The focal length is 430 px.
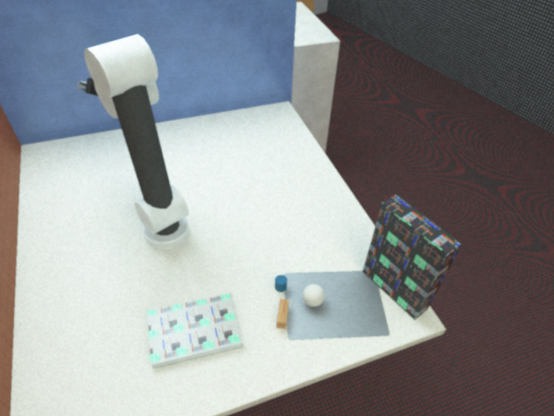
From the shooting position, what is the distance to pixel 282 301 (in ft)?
3.532

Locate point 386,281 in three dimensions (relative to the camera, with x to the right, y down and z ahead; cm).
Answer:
(28.7, 19.4, 110.8)

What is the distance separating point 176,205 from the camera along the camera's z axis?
1166 mm

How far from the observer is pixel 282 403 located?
169.4 cm

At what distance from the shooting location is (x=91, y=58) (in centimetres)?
87.3

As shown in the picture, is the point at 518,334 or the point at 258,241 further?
the point at 518,334

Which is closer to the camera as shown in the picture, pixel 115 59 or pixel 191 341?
pixel 115 59

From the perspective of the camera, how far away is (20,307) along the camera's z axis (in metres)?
1.086

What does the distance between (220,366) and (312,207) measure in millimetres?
576

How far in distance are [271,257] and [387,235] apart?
13.63 inches

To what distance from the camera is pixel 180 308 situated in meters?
1.068

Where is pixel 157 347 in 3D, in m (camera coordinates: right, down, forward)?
(-0.275, 0.322, 0.996)

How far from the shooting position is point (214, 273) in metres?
1.170

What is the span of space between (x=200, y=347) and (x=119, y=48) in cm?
66.4

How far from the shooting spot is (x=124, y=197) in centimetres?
136.8

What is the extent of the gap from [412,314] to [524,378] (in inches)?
43.57
